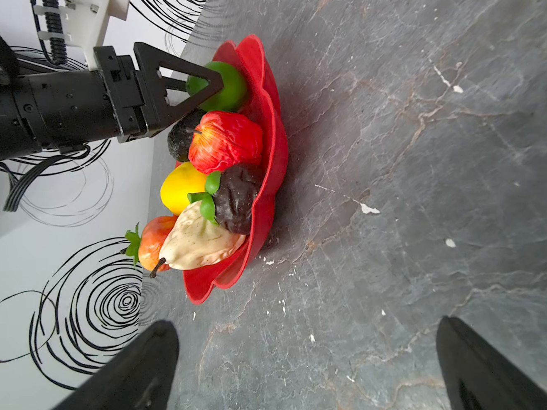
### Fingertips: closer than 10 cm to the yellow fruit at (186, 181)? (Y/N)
N

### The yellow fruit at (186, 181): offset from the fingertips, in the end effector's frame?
13.1 cm to the left; 6.1 cm down; 21.7 cm forward

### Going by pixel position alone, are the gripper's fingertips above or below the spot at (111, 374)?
above

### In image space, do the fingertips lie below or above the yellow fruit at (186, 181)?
below

